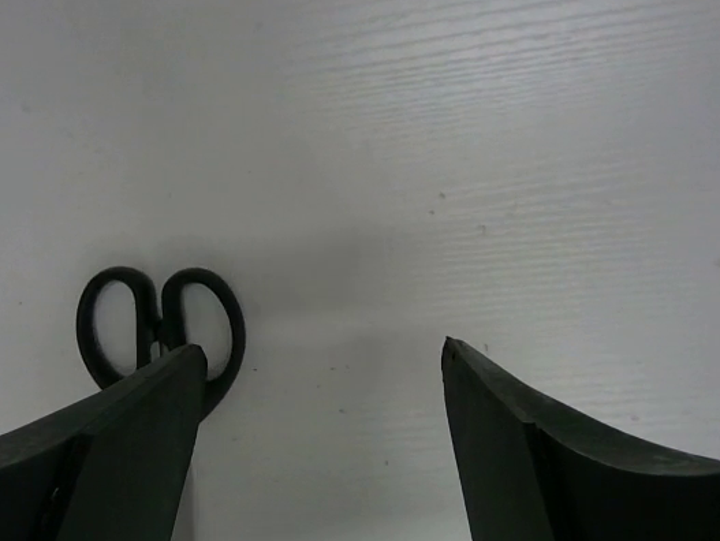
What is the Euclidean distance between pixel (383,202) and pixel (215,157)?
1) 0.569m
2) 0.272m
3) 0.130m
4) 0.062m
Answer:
4
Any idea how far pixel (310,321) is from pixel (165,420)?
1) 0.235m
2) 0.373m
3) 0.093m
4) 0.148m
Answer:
3
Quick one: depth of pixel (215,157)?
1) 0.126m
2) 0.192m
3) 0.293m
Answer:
2
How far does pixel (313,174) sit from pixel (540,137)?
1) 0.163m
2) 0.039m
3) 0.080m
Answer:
3
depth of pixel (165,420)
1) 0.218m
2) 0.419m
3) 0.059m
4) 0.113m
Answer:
4
